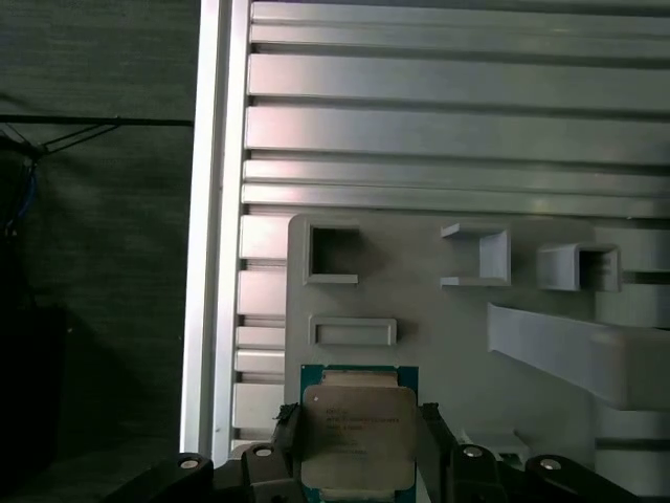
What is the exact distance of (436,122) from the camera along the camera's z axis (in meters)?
0.303

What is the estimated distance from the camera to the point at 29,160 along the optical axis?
40.85 inches

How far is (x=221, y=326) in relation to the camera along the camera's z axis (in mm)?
296

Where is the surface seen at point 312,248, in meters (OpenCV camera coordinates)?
(-0.013, -0.004, 0.262)

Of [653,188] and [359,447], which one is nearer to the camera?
[359,447]

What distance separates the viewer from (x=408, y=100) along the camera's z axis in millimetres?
303

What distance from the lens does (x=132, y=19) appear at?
1.182 meters

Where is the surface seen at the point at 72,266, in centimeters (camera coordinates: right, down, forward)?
(-71.9, 3.0, 113.7)

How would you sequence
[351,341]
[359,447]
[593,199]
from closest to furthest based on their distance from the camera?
[359,447], [351,341], [593,199]

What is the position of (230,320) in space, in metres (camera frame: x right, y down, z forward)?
(-0.073, 0.046, 0.297)

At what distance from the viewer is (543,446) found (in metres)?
0.288

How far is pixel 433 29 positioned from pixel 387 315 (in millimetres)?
213

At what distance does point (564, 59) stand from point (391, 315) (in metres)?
0.231

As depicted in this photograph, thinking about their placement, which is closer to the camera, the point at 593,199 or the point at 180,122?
the point at 593,199

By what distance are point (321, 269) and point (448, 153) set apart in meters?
0.125

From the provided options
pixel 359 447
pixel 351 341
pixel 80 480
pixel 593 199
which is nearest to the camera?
pixel 359 447

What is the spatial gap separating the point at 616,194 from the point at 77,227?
1.248m

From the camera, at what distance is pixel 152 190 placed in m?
1.155

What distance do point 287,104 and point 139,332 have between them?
1.008 m

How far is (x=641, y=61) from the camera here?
0.305 meters

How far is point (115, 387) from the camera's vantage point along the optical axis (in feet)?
3.657

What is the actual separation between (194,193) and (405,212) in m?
0.153

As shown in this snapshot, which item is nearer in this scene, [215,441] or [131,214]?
[215,441]
